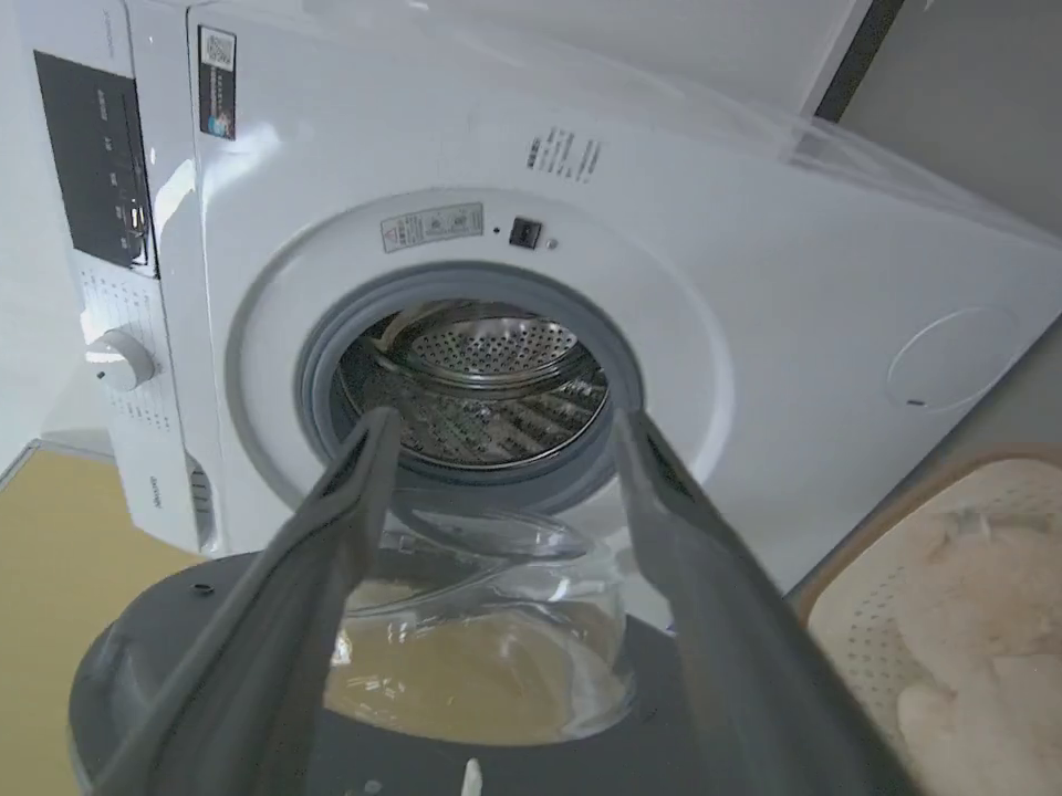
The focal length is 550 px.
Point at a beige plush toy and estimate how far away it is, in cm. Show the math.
Location: (1001, 587)
Edges: (970, 517), (1022, 654)
Span in pixels = √((1022 − 970)² + (654 − 517)²) = 147 px
Physical span ≈ 9.6 cm
Depth = focal length × physical span / span in pixels = 550 × 9.6 / 147 = 35.9 cm
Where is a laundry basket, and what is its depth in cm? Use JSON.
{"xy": [1041, 482], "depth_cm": 35.9}
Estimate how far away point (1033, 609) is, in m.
0.350
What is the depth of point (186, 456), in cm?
63.8
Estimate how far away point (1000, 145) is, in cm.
54.8
